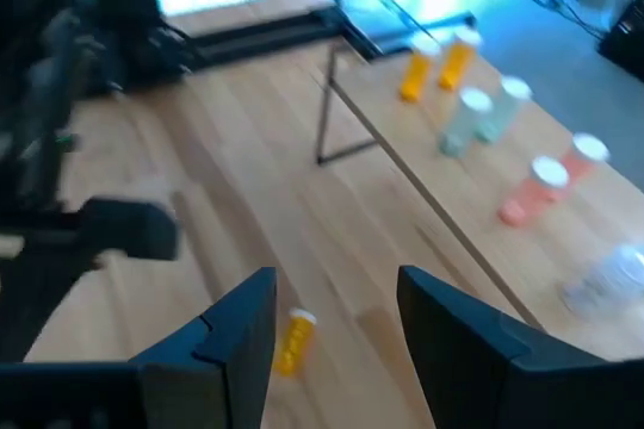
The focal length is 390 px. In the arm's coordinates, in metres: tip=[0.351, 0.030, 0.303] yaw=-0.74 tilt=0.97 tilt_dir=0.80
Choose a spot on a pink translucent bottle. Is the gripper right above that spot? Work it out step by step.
Pink translucent bottle: pixel (528, 201)
Going straight down, the gripper lands at: (302, 423)
Gap right in the image ≈ 0.178 m
Gap up in the image ≈ 0.142 m
Image right, in the arm's axes = (cos(yaw), sin(yaw)) = (cos(-0.74), sin(-0.74)) = (0.738, -0.674)
Image up, in the arm's axes = (-sin(yaw), cos(yaw)) = (0.674, 0.738)
Move = gap right × image right + gap up × image up = 0.178 × (0.738, -0.674) + 0.142 × (0.674, 0.738) = (0.227, -0.015) m
New position = tip + move = (0.351, 0.030) + (0.227, -0.015) = (0.578, 0.015) m
Distance to move = √(0.227² + (-0.015)²) = 0.227 m
Lined up (within 0.02 m)? 0.227 ≥ 0.02, so no
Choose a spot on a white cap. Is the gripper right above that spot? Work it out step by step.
White cap: pixel (546, 168)
Going straight down, the gripper lands at: (302, 423)
Gap right in the image ≈ 0.180 m
Gap up in the image ≈ 0.152 m
Image right, in the arm's axes = (cos(yaw), sin(yaw)) = (cos(-0.74), sin(-0.74)) = (0.738, -0.674)
Image up, in the arm's axes = (-sin(yaw), cos(yaw)) = (0.674, 0.738)
Move = gap right × image right + gap up × image up = 0.180 × (0.738, -0.674) + 0.152 × (0.674, 0.738) = (0.235, -0.009) m
New position = tip + move = (0.351, 0.030) + (0.235, -0.009) = (0.586, 0.021) m
Distance to move = √(0.235² + (-0.009)²) = 0.235 m
Lined up (within 0.02 m)? 0.235 ≥ 0.02, so no
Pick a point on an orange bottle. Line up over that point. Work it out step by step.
Orange bottle: pixel (425, 54)
Going straight down, the gripper lands at: (302, 423)
Gap right in the image ≈ 0.107 m
Gap up in the image ≈ 0.293 m
Image right, in the arm's axes = (cos(yaw), sin(yaw)) = (cos(-0.74), sin(-0.74)) = (0.738, -0.674)
Image up, in the arm's axes = (-sin(yaw), cos(yaw)) = (0.674, 0.738)
Move = gap right × image right + gap up × image up = 0.107 × (0.738, -0.674) + 0.293 × (0.674, 0.738) = (0.276, 0.144) m
New position = tip + move = (0.351, 0.030) + (0.276, 0.144) = (0.627, 0.174) m
Distance to move = √(0.276² + 0.144²) = 0.311 m
Lined up before the move (within 0.02 m)? 0.311 ≥ 0.02, so no
